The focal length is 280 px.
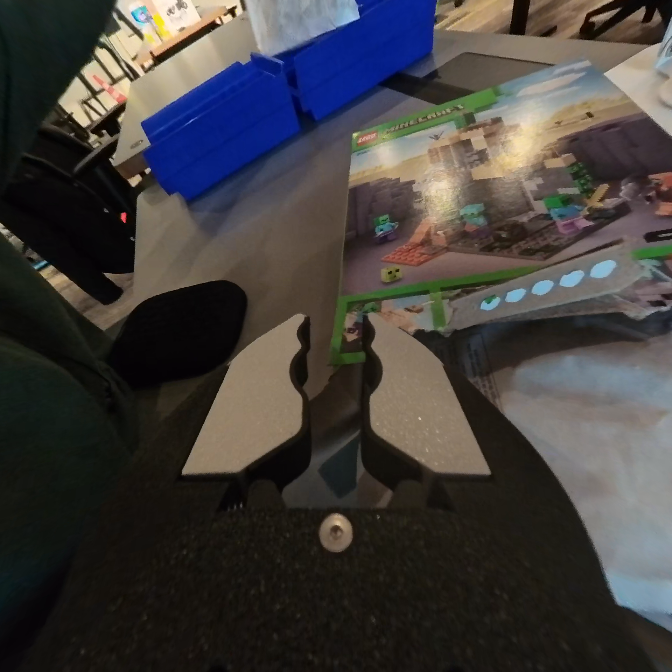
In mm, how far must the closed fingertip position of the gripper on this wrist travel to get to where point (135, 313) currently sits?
354

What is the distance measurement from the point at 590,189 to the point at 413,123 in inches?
6.31

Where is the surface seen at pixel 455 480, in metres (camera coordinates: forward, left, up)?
(0.062, -0.026, -0.032)

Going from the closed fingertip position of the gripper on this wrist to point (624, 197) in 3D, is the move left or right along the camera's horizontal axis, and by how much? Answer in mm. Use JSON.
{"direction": "right", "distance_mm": 148}

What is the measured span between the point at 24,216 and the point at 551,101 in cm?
139.3

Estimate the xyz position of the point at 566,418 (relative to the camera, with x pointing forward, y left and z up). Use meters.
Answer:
(0.124, -0.102, -0.036)

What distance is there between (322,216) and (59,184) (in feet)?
3.760

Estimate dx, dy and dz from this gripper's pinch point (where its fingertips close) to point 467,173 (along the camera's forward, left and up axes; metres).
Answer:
(0.049, -0.090, 0.103)

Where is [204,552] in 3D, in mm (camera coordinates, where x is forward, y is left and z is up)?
(47, 22, -36)

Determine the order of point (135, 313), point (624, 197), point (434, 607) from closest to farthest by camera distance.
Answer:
1. point (434, 607)
2. point (624, 197)
3. point (135, 313)

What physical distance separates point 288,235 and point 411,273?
26.6cm

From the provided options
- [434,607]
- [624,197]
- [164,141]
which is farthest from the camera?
[164,141]

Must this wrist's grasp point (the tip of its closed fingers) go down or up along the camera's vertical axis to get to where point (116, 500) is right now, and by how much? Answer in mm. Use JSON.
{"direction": "down", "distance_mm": 43}

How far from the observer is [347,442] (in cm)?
21.8

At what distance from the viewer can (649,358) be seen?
0.120m

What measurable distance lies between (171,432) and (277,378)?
0.031 m

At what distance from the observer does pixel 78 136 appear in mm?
3275

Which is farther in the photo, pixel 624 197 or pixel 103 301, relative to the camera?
pixel 103 301

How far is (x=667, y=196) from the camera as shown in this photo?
0.450 feet

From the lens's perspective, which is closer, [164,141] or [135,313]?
[135,313]

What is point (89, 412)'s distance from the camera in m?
0.243

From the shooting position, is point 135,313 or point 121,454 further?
point 135,313

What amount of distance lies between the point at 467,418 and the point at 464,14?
12.859 feet

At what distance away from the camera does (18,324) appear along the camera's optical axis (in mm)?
224

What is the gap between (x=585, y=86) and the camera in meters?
0.200

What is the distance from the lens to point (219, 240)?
0.440 m

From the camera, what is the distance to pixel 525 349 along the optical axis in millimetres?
146
